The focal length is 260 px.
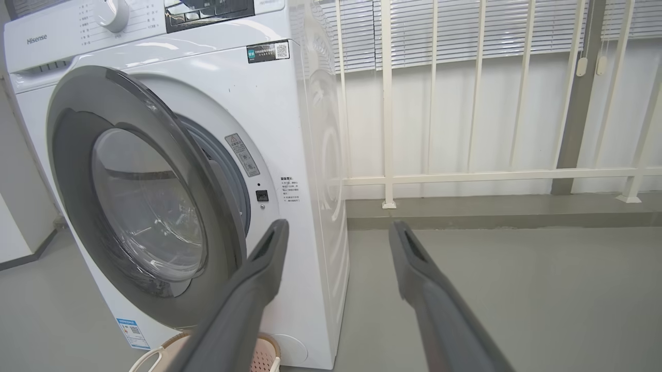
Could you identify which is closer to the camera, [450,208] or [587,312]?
[587,312]

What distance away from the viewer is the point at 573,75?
106.4 cm

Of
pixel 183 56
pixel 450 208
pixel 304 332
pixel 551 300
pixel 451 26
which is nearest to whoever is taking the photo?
pixel 183 56

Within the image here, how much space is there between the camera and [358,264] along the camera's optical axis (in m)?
1.091

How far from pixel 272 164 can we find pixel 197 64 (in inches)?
7.94

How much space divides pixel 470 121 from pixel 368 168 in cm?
58.8

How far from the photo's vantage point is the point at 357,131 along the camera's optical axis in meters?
1.463

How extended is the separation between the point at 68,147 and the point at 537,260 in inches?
58.42

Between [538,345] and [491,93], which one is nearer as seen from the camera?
[538,345]

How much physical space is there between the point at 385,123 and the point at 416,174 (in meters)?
0.381

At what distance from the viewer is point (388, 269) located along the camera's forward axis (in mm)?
1036

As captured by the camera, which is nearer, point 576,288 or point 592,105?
point 576,288

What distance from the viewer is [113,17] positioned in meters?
0.407

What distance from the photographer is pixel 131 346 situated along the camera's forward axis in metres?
0.781

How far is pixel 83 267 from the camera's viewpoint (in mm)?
1327

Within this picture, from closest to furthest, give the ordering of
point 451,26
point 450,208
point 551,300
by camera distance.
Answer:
point 551,300 → point 451,26 → point 450,208

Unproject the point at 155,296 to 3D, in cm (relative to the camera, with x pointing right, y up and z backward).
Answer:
(-39.4, -20.2, -56.5)

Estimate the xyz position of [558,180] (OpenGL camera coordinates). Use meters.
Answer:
(1.251, 0.151, -1.352)

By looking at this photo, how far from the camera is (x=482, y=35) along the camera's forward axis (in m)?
1.056

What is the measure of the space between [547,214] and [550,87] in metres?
0.609

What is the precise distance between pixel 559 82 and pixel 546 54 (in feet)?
0.488

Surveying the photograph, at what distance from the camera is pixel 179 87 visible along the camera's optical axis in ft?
1.445

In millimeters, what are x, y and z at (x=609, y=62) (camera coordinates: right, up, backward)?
(1229, 639, -1035)
